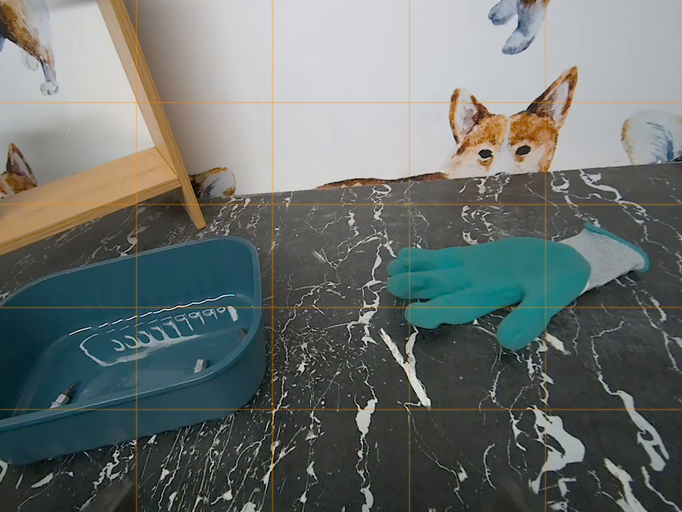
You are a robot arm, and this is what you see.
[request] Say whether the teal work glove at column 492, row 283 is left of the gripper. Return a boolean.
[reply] False
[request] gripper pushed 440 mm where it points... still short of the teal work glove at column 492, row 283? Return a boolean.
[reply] False
